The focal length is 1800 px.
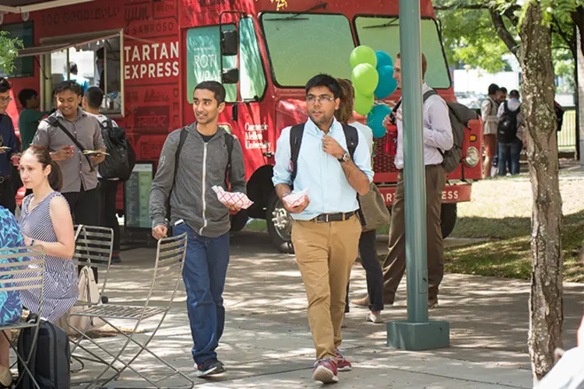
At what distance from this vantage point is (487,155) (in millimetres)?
37528

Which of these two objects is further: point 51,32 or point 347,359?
point 51,32

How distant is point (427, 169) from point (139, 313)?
15.6 feet

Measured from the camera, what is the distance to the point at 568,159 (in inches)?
1773

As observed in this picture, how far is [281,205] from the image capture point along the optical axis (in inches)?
819

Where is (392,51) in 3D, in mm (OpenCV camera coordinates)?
(1168, -1668, 21023)

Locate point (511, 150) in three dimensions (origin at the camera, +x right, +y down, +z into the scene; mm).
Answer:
(4553, -914, 37406)

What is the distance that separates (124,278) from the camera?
18.5 meters

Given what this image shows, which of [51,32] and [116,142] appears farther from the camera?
[51,32]

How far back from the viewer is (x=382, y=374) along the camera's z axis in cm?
1085

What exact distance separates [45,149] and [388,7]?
11237mm

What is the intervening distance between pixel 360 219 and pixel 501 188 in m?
20.3

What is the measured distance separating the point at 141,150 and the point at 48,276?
1220 centimetres

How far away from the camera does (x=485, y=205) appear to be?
2757 centimetres

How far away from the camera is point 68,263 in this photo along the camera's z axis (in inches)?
405

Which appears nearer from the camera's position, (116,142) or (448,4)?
(116,142)

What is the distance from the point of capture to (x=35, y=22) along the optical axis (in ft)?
80.1

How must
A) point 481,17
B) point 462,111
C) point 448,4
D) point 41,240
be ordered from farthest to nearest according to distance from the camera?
1. point 481,17
2. point 448,4
3. point 462,111
4. point 41,240

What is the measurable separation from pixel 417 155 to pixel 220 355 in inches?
74.9

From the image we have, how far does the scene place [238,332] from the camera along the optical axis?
13.5 metres

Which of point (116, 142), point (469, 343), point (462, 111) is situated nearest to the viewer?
point (469, 343)

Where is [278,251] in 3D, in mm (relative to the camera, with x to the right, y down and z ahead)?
(-163, 684, 21535)

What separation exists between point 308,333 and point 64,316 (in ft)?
8.78
